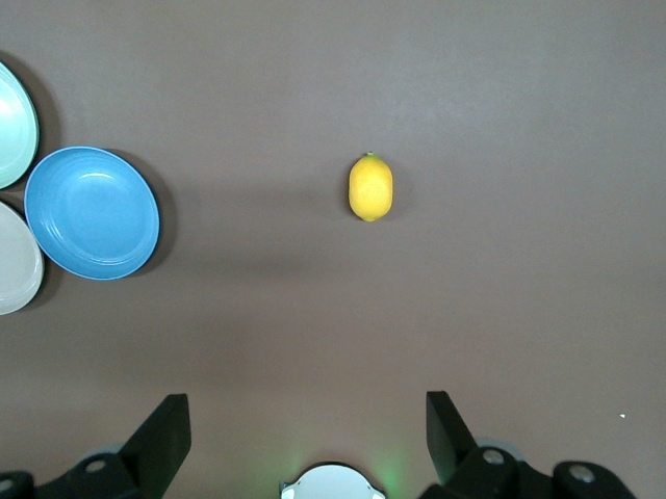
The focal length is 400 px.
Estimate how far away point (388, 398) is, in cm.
67.1
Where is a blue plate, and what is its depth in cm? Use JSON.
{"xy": [91, 207], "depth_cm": 59.2}
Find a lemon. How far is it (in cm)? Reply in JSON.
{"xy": [370, 177], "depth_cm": 51.4}
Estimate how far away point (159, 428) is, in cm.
12.4
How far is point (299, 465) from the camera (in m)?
0.72
